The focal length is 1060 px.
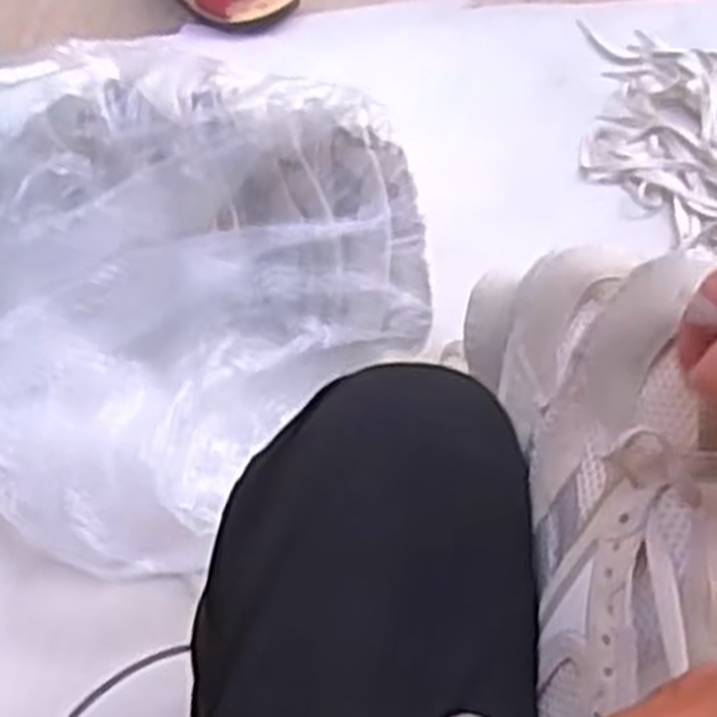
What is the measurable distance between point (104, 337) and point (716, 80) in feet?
2.082

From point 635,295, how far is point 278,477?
6.32 inches

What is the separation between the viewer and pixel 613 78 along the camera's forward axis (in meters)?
1.040

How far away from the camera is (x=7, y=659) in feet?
2.745

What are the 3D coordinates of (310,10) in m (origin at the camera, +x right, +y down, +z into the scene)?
(-0.050, -0.364, 1.109)

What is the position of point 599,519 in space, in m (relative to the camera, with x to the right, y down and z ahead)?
(0.089, 0.060, 0.394)

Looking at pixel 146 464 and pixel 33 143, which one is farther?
pixel 33 143

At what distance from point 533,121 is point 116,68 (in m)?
0.396

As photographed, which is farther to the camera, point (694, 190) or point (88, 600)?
point (694, 190)

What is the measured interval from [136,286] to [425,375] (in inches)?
17.07

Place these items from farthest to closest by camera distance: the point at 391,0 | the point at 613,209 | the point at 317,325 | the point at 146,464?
the point at 391,0 → the point at 613,209 → the point at 317,325 → the point at 146,464

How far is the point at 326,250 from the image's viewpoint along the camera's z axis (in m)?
0.845

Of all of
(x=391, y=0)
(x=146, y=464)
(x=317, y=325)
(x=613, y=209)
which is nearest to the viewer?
(x=146, y=464)

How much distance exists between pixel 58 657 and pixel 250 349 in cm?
29.1

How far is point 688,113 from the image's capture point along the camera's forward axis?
1014 mm

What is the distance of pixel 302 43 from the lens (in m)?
1.072

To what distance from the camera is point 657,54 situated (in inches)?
41.40

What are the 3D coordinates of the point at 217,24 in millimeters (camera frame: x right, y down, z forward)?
(-145, -344, 1095)

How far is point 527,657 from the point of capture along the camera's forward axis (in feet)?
1.277

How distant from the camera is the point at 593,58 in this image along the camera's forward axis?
3.465 feet

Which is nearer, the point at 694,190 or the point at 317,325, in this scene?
the point at 317,325

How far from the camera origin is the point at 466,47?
1070mm

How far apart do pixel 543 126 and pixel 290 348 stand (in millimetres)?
387
